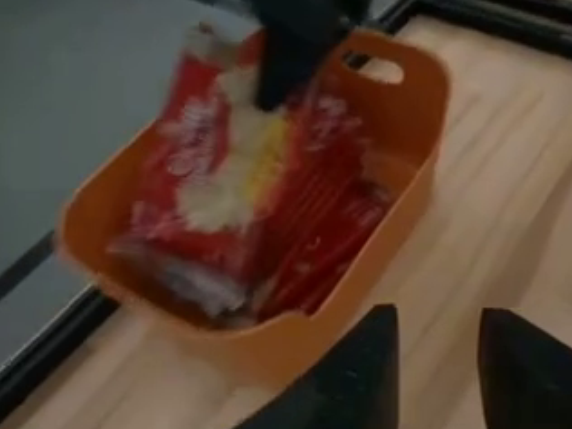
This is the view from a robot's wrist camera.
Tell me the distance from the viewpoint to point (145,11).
96.5 inches.
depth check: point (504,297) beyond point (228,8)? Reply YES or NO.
NO.
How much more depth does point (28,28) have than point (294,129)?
82.4 inches.
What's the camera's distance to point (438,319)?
17.0 inches.
